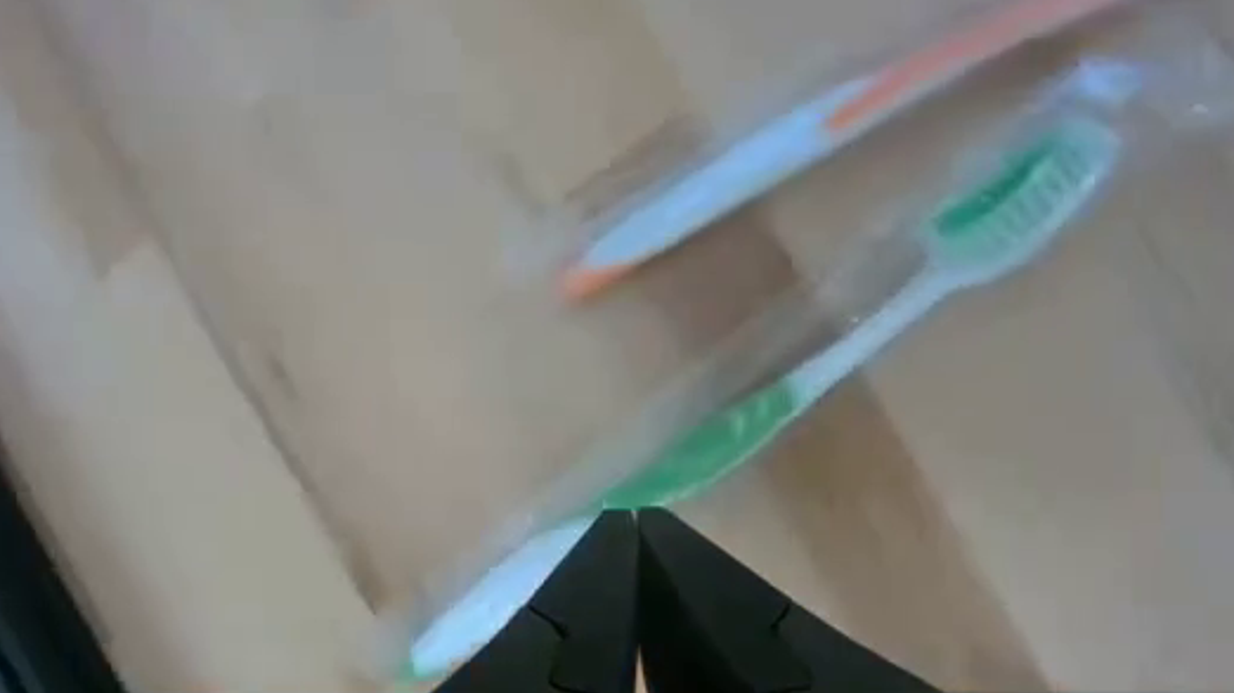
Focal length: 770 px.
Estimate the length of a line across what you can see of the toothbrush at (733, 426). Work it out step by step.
Actual size ≈ 18.3 cm
Edges: (407, 677), (1116, 133)
Size in pixels = sqrt((1116 - 407)^2 + (677 - 133)^2) = 894 px
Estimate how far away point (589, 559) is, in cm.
8.6
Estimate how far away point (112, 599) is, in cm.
21.7
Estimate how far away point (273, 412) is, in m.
0.190
